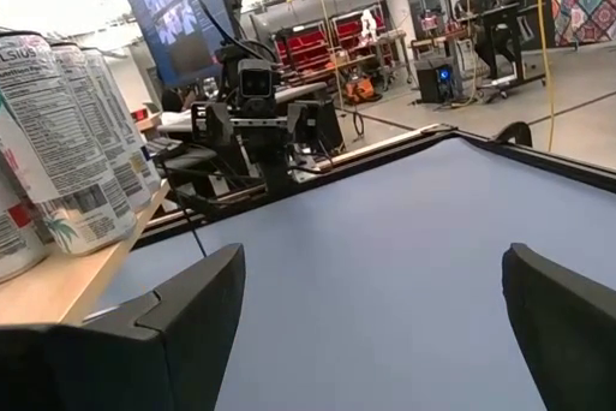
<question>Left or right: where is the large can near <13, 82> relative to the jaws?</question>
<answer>Left, that's it.</answer>
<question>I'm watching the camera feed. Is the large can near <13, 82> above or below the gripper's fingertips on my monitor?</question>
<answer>In the image, the large can near <13, 82> is above the gripper's fingertips.</answer>
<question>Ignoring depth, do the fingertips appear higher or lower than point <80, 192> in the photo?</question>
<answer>The fingertips are lower in the photo.</answer>
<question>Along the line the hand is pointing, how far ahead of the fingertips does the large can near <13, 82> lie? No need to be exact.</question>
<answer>Around 6 inches to go.</answer>
